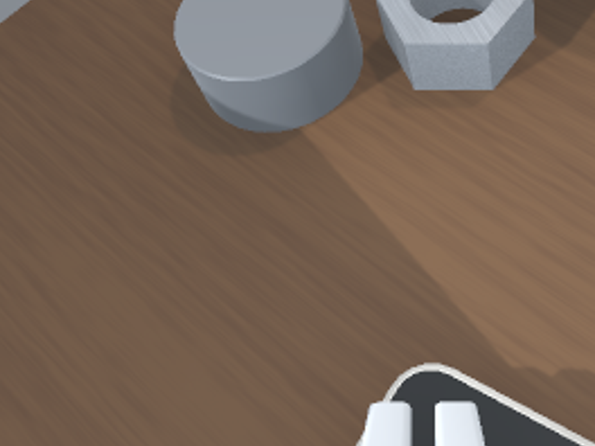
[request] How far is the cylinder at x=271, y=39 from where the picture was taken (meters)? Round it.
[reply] approximately 0.22 m
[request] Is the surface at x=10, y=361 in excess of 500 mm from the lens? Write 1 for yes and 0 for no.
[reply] 0
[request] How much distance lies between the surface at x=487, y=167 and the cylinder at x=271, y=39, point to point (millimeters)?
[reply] approximately 67 mm
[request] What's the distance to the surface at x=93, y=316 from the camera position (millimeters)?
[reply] approximately 228 mm
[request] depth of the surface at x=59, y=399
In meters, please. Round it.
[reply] approximately 0.22 m
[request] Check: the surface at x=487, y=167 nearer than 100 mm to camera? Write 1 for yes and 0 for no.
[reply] 0
